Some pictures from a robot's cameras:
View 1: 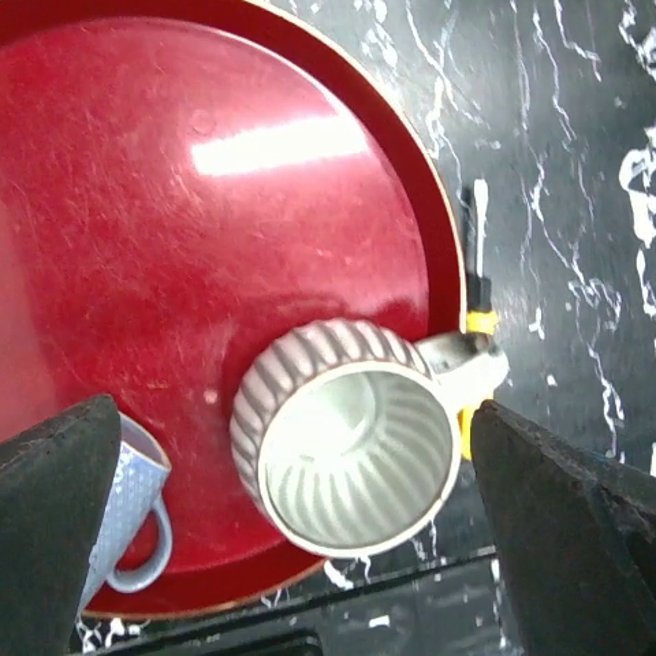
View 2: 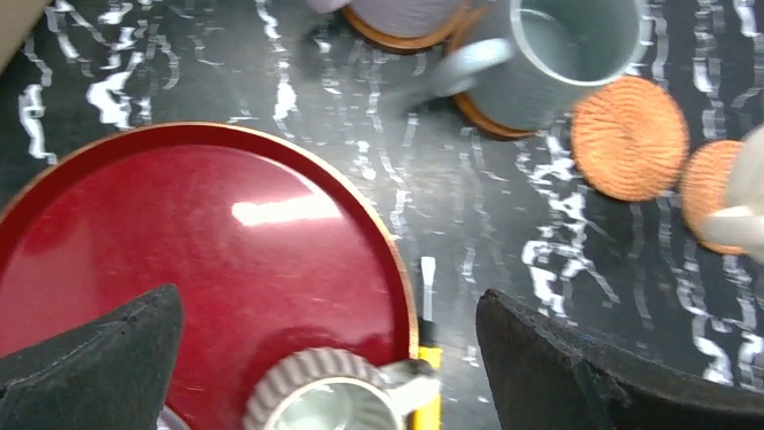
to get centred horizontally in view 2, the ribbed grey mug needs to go left.
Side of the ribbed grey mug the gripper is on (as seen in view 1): right
